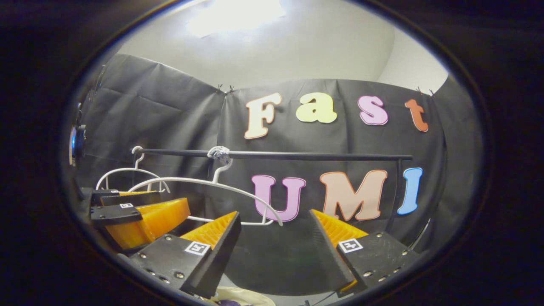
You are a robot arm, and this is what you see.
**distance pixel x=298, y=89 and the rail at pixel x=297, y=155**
About 0.766 m.

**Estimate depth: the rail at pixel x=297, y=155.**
About 0.273 m.

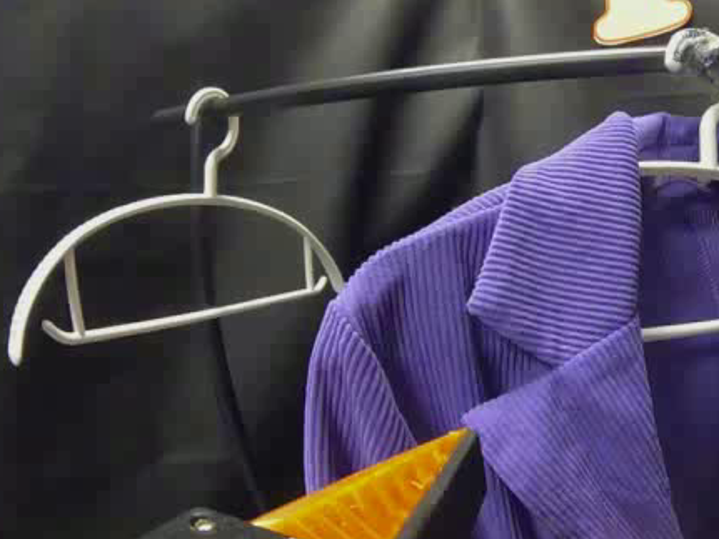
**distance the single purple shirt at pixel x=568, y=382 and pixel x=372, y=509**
About 0.095 m.

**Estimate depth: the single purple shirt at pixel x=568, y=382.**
About 0.170 m.

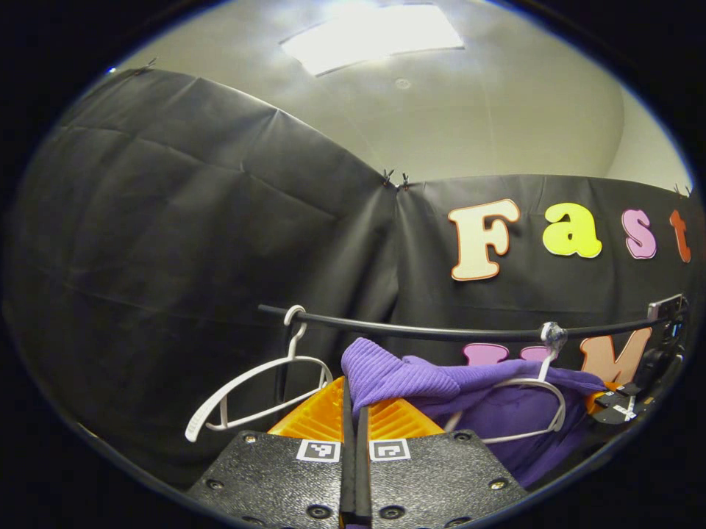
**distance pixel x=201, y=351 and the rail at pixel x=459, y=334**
About 0.471 m.

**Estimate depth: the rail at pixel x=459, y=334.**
About 0.242 m.

